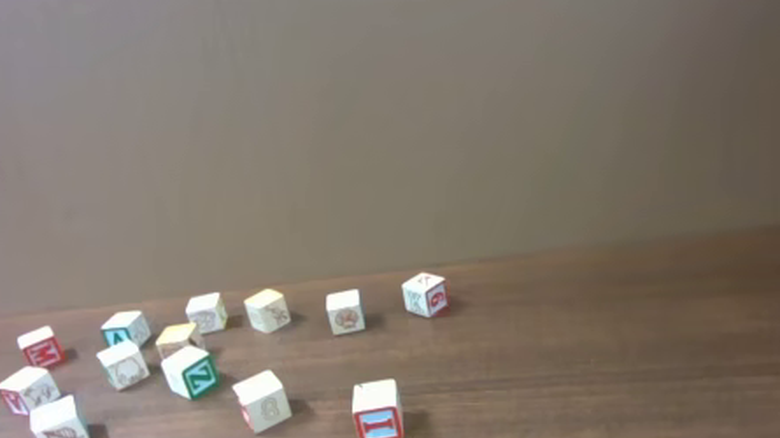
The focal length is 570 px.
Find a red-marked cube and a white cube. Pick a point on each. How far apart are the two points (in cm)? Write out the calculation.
Red-marked cube: at (39, 344), depth ~ 55.5 cm
White cube: at (260, 393), depth ~ 41.0 cm
Difference in the image plane ~ 25.9 cm
Depth difference = 55.5 - 41.0 = 14.5 cm
Total distance = sqrt(difference in the image plane**2 + depth difference**2) = sqrt(25.9**2 + 14.5**2) = 29.7 cm
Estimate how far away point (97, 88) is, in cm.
57.9
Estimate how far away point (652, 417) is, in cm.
36.5
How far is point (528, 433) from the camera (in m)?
0.37
